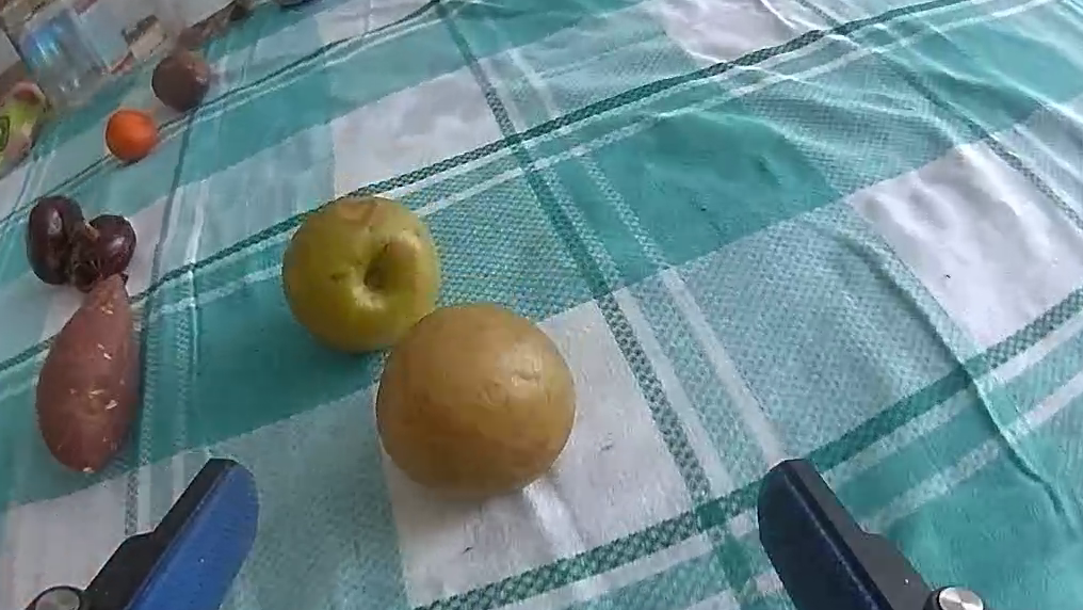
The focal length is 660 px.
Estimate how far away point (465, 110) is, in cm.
29.4
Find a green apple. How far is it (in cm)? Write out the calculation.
Pixel: (361, 269)
Endpoints: (302, 324), (418, 218)
Apparent size = √((418 − 302)² + (324 − 218)²) = 157 px
Actual size ≈ 4.8 cm
Depth = focal length × actual size ÷ apparent size = 660 × 4.8 ÷ 157 = 20.2 cm
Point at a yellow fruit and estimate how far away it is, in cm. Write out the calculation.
Pixel: (473, 399)
Endpoints: (376, 400), (575, 400)
Apparent size = 575 − 376 = 199 px
Actual size ≈ 4.7 cm
Depth = focal length × actual size ÷ apparent size = 660 × 4.7 ÷ 199 = 15.6 cm
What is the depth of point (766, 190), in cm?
21.5
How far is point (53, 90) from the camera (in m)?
0.46
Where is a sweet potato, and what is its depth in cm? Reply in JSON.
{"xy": [89, 380], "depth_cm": 19.8}
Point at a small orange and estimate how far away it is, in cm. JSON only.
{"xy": [130, 134], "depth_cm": 35.6}
